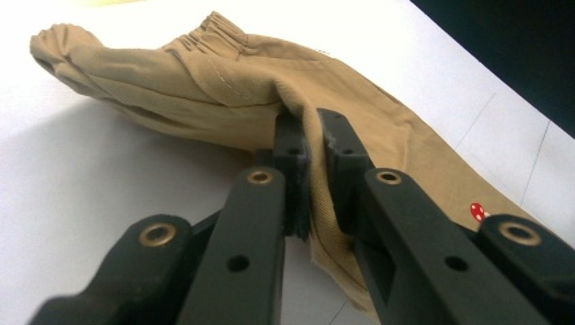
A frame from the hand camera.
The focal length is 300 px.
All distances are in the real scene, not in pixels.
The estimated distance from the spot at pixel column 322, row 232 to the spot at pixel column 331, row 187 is fourteen millimetres.
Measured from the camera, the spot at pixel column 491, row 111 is four hundred nineteen millimetres away.
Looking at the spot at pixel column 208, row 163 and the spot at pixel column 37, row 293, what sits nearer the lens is the spot at pixel column 37, row 293.
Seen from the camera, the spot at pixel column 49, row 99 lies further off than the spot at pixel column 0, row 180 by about thirty-three millimetres.
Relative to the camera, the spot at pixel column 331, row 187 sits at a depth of ninety-two millimetres.
